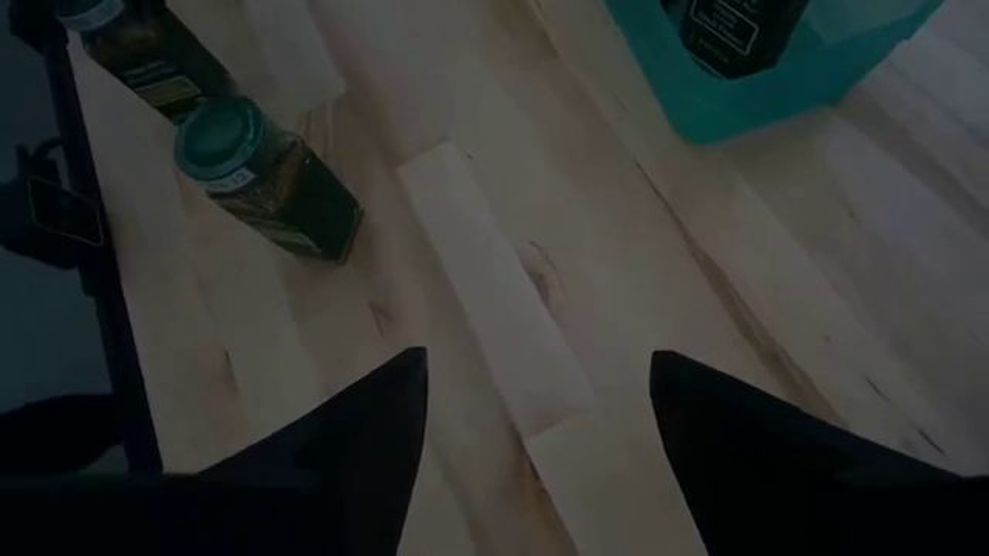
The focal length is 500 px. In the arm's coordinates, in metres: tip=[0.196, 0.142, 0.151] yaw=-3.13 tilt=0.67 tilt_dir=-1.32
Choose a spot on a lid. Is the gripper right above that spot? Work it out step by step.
Lid: pixel (221, 133)
Spot straight below the gripper: (579, 403)
Offset right in the picture ≈ -0.152 m
Offset up in the picture ≈ 0.115 m
Picture right, in the arm's axes = (cos(yaw), sin(yaw)) = (cos(-3.13), sin(-3.13)) = (-1.000, -0.012)
Picture up, in the arm's axes = (-sin(yaw), cos(yaw)) = (0.012, -1.000)
Move = offset right × picture right + offset up × picture up = -0.152 × (-1.000, -0.012) + 0.115 × (0.012, -1.000) = (0.153, -0.113) m
Target = tip + move = (0.196, 0.142) + (0.153, -0.113) = (0.349, 0.029) m
Distance to move = √(0.153² + (-0.113)²) = 0.190 m
Lined up (within 0.02 m)? 0.190 ≥ 0.02, so no
